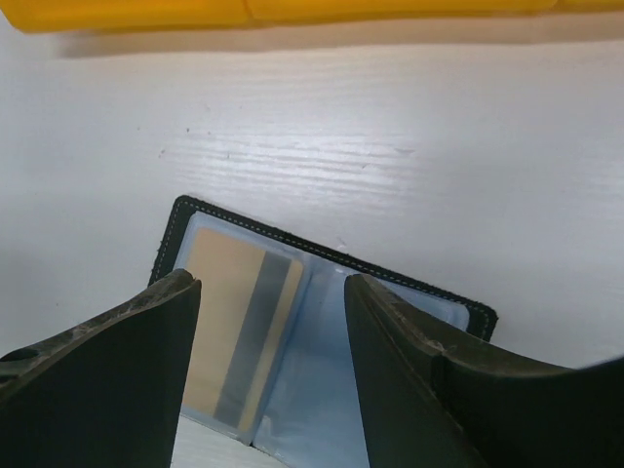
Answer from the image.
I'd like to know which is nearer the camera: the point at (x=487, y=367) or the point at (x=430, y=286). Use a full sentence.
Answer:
Checking the point at (x=487, y=367) against the point at (x=430, y=286), the one with less depth is the point at (x=487, y=367).
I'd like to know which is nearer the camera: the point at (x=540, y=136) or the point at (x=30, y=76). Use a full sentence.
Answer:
Checking the point at (x=540, y=136) against the point at (x=30, y=76), the one with less depth is the point at (x=540, y=136).
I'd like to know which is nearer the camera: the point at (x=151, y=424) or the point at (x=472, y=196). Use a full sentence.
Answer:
Checking the point at (x=151, y=424) against the point at (x=472, y=196), the one with less depth is the point at (x=151, y=424).
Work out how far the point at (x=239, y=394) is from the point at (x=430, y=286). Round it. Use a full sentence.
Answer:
The distance of the point at (x=239, y=394) from the point at (x=430, y=286) is about 10 cm.
